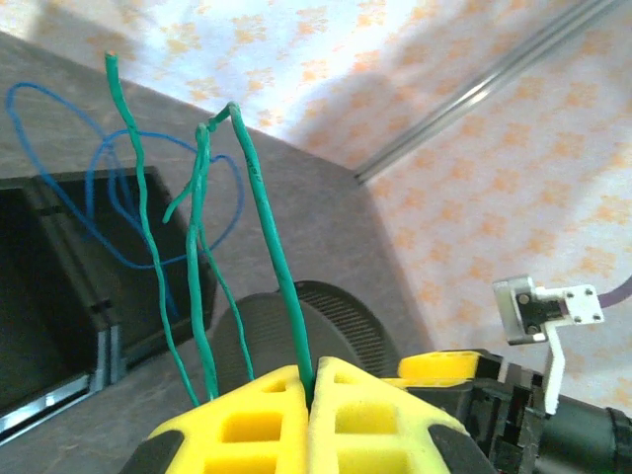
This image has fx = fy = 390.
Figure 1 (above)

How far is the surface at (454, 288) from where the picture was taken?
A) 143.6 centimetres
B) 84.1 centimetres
B)
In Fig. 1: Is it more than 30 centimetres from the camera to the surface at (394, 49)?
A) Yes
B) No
A)
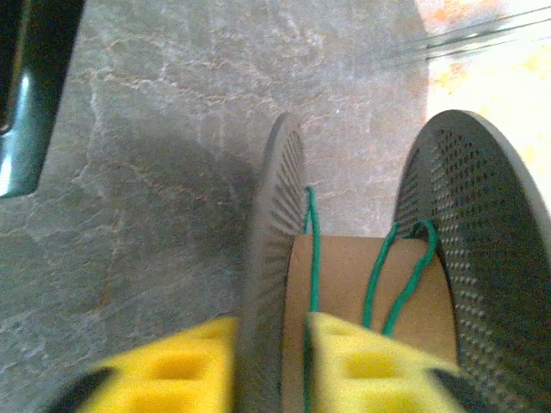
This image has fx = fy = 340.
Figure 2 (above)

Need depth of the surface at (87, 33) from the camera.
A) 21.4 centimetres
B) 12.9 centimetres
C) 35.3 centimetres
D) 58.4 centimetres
B)
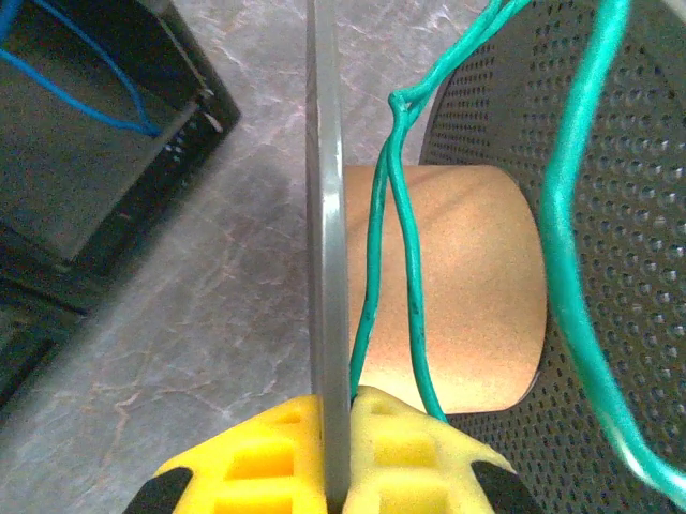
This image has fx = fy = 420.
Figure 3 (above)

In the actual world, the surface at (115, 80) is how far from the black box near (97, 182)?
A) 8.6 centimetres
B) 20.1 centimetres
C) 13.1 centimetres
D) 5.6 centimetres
D)
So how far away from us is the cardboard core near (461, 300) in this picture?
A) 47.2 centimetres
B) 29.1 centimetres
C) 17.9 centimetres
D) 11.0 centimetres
D)
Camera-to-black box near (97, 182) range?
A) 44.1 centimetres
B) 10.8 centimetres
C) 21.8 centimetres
C)
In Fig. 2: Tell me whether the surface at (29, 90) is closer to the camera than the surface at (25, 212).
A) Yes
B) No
A)
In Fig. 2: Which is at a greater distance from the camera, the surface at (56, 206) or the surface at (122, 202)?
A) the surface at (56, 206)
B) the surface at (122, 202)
B)
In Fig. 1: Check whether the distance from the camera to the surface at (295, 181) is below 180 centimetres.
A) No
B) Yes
B)
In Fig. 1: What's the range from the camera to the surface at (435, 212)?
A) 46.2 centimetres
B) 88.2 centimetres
B)
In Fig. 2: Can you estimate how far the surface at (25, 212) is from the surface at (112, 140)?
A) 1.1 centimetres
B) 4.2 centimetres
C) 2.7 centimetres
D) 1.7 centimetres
B)
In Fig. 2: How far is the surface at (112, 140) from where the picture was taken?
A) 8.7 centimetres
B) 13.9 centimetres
B)
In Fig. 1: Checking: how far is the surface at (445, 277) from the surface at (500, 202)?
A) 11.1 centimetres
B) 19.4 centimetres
B)
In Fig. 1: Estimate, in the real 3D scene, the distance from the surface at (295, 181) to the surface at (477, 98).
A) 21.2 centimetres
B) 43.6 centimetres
B)
